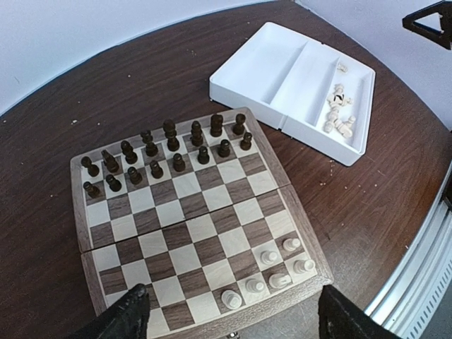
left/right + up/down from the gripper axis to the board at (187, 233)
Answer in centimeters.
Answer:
5.6 centimetres to the left; 8.6 centimetres down
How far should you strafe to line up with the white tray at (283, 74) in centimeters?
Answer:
9.7 centimetres to the right
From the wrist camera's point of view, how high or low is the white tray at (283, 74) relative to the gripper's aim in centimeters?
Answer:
9.1 centimetres up
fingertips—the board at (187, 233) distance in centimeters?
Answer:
18.6 centimetres
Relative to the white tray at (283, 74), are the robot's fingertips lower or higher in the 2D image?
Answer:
lower
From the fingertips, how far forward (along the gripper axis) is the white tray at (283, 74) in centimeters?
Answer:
42.4 centimetres
